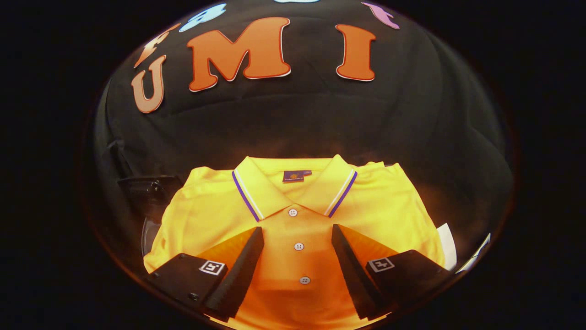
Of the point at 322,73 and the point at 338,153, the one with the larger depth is the point at 338,153.
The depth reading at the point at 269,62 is 354 mm.
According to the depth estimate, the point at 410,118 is 499 mm from the camera.
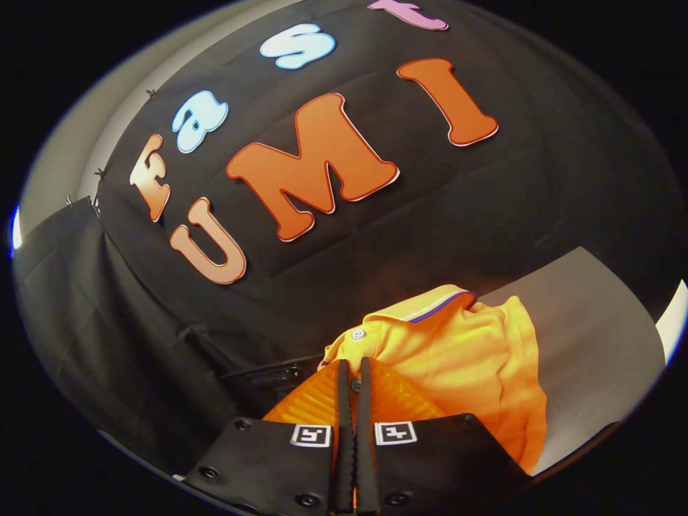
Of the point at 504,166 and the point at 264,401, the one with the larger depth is the point at 264,401.
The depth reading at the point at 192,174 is 564 mm.
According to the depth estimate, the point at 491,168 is 455 mm from the camera.
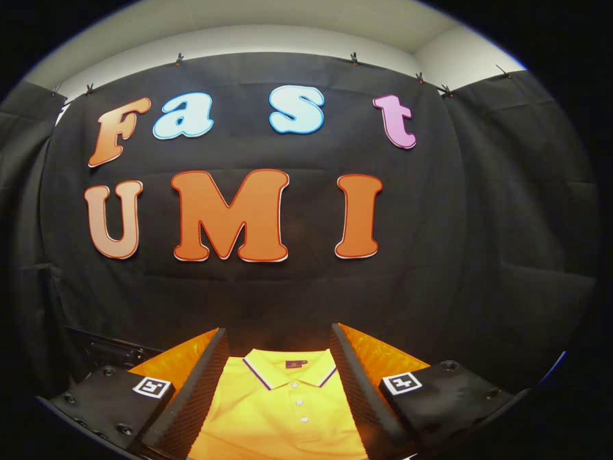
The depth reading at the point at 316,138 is 669 mm.
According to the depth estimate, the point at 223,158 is 624 mm from the camera.
